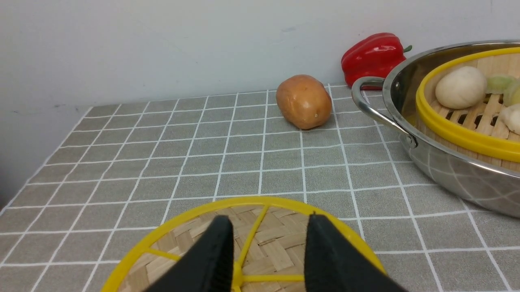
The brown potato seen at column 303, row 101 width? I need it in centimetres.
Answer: 6.0
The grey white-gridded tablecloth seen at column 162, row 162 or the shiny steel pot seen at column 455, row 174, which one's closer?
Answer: shiny steel pot
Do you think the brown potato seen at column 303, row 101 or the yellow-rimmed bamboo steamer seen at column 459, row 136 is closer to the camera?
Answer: yellow-rimmed bamboo steamer
